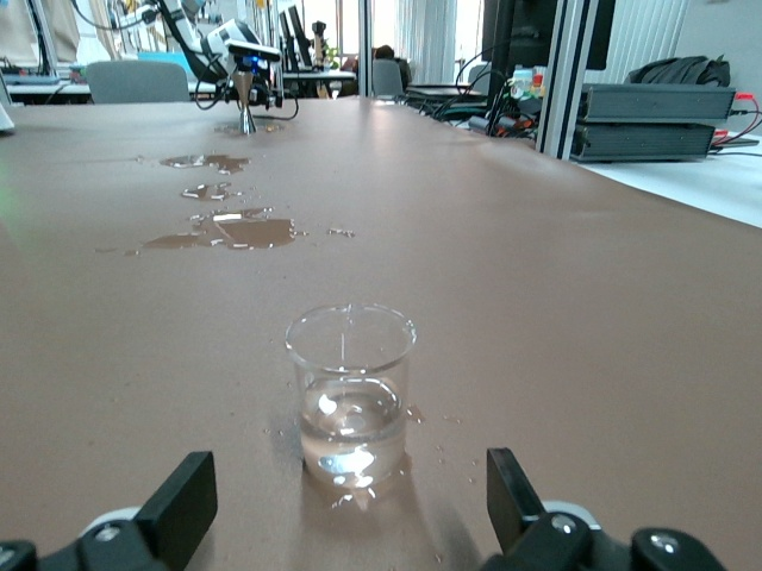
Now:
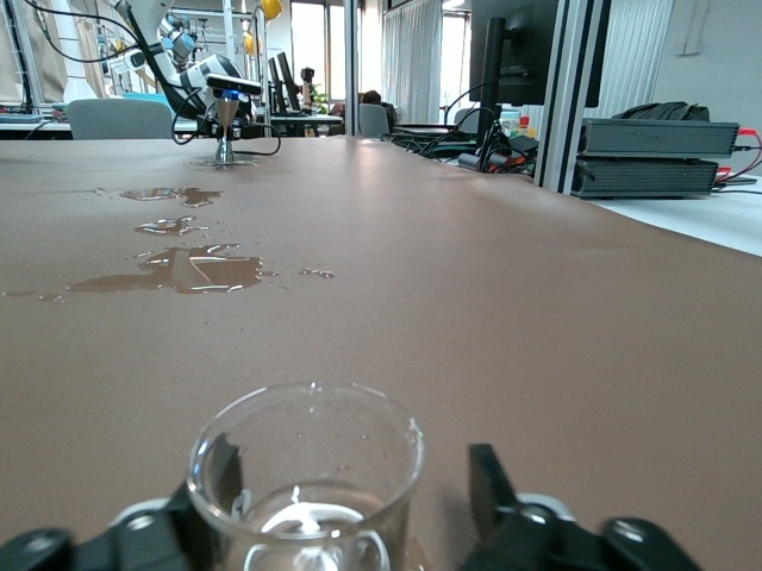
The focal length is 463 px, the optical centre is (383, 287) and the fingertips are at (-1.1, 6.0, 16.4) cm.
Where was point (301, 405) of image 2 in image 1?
[340, 320]
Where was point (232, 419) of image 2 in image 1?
[296, 330]
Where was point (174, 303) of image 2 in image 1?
[228, 257]
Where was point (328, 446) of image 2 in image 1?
[357, 354]
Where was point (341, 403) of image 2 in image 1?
[366, 319]
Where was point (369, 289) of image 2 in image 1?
[385, 246]
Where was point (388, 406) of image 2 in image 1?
[396, 316]
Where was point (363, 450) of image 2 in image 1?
[380, 355]
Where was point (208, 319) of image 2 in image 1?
[257, 269]
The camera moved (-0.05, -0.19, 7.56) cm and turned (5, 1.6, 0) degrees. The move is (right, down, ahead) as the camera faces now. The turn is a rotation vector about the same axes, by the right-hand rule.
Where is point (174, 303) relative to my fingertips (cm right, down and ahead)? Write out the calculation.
Match in image 1: (228, 257)
Lens distortion: small
With the camera's turn undone = (228, 257) rotated by (-5, -1.6, 0) degrees = (214, 297)
Shift in x = 214 - 174 = 40 px
Pixels from centre = 214 - 383 = -169 px
Depth = (focal length * move right - pixels from centre * move ahead) / shift = (463 * (-0.05) - (-169) * 7.56) / 40 = (-23.15 - (-1277.64)) / 40 = 1254.49 / 40 = 31.4 cm
Right of the camera: about -14.4 cm
Down from the camera: about 1.1 cm
From the fingertips = (right, down, depth) - fingertips = (-14.4, 1.1, 31.4) - (-1.1, 6.0, 16.4) = (-13.3, -4.9, 15.0) cm
Between the fingers? no
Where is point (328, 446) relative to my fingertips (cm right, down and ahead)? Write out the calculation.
Match in image 1: (357, 354)
Lens distortion: small
With the camera's turn undone = (357, 354) rotated by (-5, -1.6, 0) degrees = (343, 396)
Shift in y = 396 - 446 = -50 px
Pixels from centre = 396 - 287 = 109 px
Depth = (focal length * move down - pixels from centre * move ahead) / shift = (463 * (-0.19) - 109 * 7.56) / (-50) = (-87.97 - 824.04) / (-50) = -912.01 / (-50) = 18.2 cm
Right of the camera = (x - centre x) * depth / focal length = (328 - 383) * 18.2 / 463 = -2.2 cm
Down from the camera = (y - centre y) * depth / focal length = (446 - 287) * 18.2 / 463 = 6.3 cm
From the fingertips = (right, down, depth) - fingertips = (-2.2, 6.3, 18.2) - (-1.1, 6.0, 16.4) = (-1.1, 0.3, 1.8) cm
Between the fingers? no
